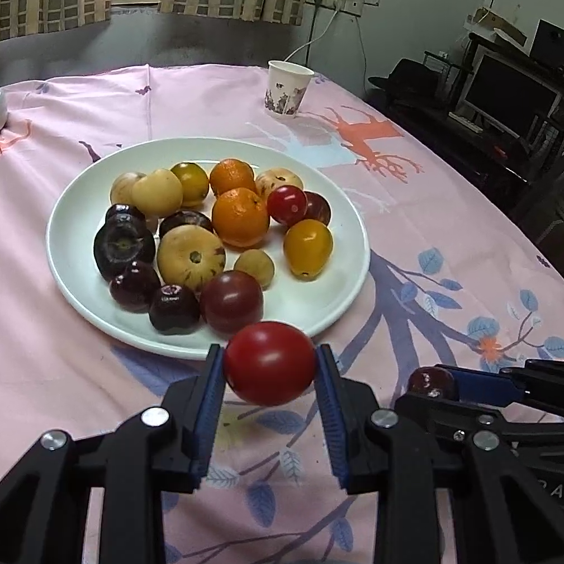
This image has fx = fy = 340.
which farther the paper cup or the white plate - the paper cup
estimated width of the red tomato at x=269, y=358 - 1.2 inches
distance from the white plate at x=307, y=305 to the paper cup at x=288, y=80 - 14.6 inches
